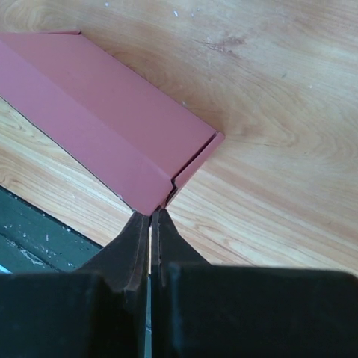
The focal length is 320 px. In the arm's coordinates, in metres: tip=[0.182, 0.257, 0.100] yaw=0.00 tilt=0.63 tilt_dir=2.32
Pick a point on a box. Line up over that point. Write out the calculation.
Box: at (97, 111)
Going straight down, the gripper lands at: (199, 153)
Offset right in the image ≈ -0.029 m
Offset up in the image ≈ 0.043 m
Image right, in the arm's axes = (cos(yaw), sin(yaw)) = (cos(0.00), sin(0.00)) = (1.000, 0.000)
Image up, in the arm's axes = (-sin(yaw), cos(yaw)) = (0.000, 1.000)
Move = offset right × image right + offset up × image up = -0.029 × (1.000, 0.000) + 0.043 × (0.000, 1.000) = (-0.029, 0.043) m
New position = tip + move = (0.182, 0.257) + (-0.029, 0.043) = (0.153, 0.300) m
Length of the move = √((-0.029)² + 0.043²) = 0.052 m
Lined up already (within 0.02 m)? 0.052 ≥ 0.02, so no
